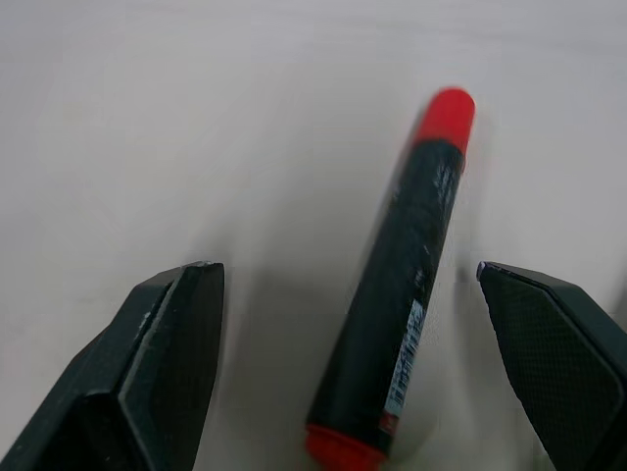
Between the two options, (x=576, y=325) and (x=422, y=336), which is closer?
(x=576, y=325)

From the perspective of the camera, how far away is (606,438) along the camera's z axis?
6.0 cm

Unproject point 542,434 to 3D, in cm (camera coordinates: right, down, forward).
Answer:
(4.5, 3.8, 7.3)

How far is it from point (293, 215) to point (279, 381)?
4.8 cm

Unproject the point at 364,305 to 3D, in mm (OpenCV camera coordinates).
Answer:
(14, 17, 94)

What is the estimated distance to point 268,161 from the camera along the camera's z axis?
0.424ft

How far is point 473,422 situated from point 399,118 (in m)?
0.101

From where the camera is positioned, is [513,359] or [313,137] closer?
[513,359]

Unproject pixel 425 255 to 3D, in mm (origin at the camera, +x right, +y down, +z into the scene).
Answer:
(31, 5, 101)

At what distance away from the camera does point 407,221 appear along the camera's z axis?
10.5cm

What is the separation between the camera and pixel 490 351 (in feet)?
0.327

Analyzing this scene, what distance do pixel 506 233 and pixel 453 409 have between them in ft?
0.185

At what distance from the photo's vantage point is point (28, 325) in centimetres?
9.7

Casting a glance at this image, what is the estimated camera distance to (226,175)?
126mm

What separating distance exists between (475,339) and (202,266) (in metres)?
0.072

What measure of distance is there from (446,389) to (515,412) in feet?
0.055

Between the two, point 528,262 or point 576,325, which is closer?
point 576,325

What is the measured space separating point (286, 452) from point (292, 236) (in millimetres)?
56

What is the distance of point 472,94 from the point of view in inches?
5.92

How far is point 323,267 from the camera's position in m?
0.110

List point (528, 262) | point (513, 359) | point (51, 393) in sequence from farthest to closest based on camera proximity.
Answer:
point (528, 262) → point (513, 359) → point (51, 393)

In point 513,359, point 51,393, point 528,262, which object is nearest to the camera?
point 51,393

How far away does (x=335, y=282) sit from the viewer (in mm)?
108
